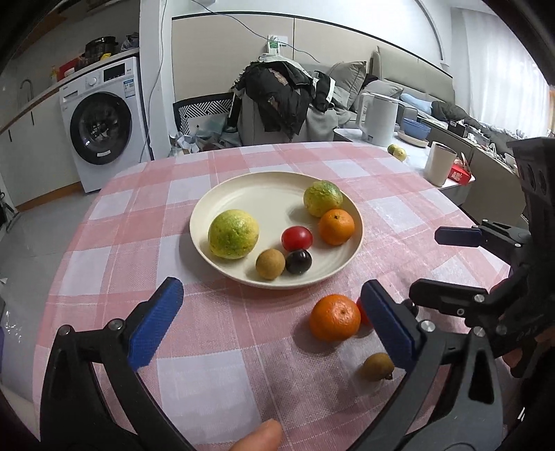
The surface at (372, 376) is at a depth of 10.9 centimeters.
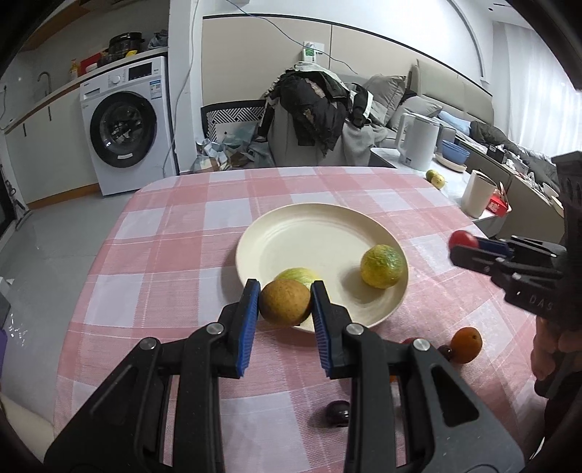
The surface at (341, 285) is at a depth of 23.6 centimeters.
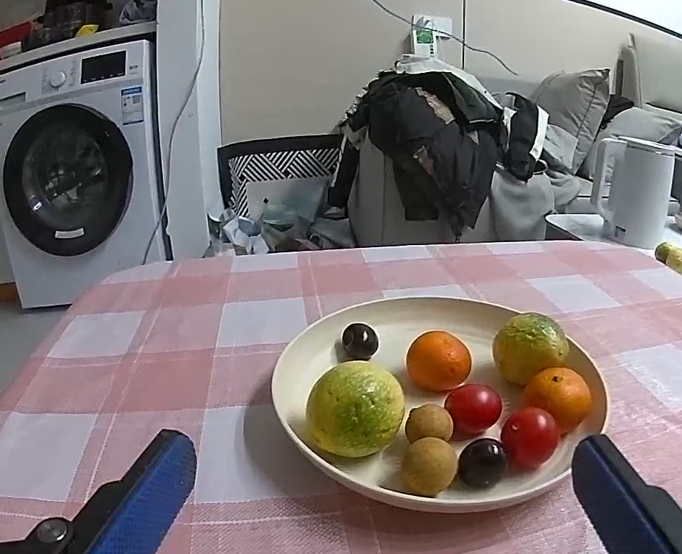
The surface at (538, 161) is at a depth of 124.4 centimeters.
